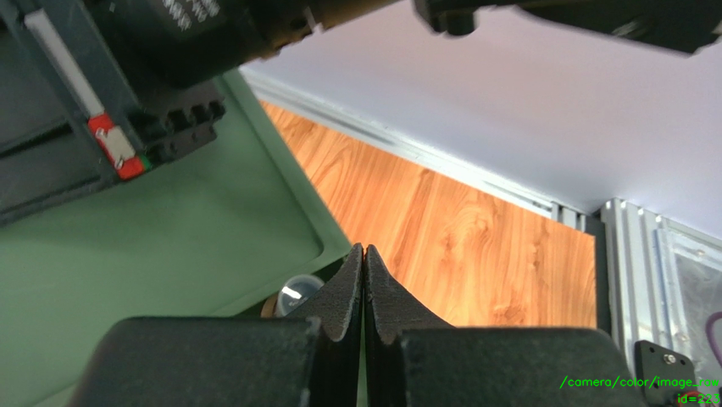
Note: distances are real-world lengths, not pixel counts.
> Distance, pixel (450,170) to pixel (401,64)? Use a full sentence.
The direct distance between pixel (450,170) and pixel (401,64) works out to 0.163 metres.
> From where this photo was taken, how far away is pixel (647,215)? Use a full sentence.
Pixel (647,215) appears at a camera distance of 0.550 metres.
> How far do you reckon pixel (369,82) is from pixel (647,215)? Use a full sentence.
The distance of pixel (369,82) from pixel (647,215) is about 0.463 metres.
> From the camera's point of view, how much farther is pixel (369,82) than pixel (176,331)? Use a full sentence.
Pixel (369,82) is farther from the camera than pixel (176,331) by 0.481 metres.
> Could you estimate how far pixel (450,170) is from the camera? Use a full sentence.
Along the camera's viewing axis, pixel (450,170) is 0.533 metres out.
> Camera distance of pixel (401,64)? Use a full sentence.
The camera depth at pixel (401,64) is 0.481 metres.
